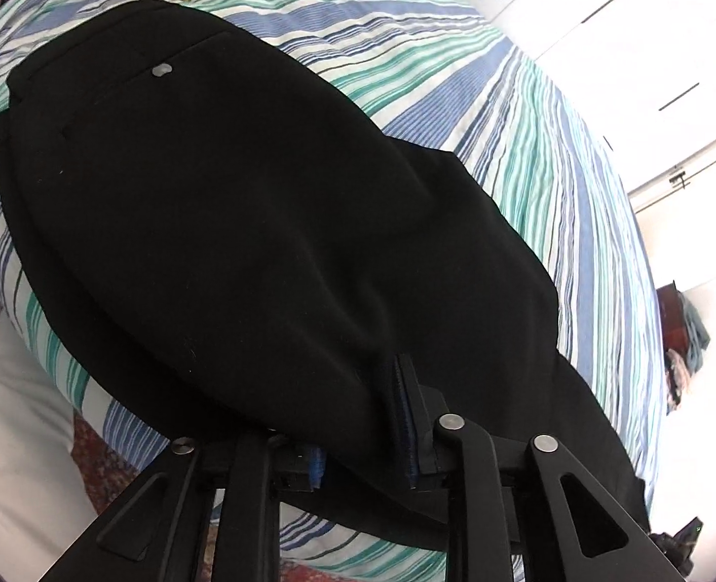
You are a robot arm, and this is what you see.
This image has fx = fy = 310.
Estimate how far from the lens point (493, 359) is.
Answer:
17.2 centimetres.
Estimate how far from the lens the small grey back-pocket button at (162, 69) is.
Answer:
11.2 centimetres.
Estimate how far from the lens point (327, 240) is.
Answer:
14.7 centimetres.
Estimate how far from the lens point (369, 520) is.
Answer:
11.9 centimetres.
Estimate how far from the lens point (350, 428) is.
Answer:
9.2 centimetres.
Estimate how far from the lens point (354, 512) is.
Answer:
11.7 centimetres.
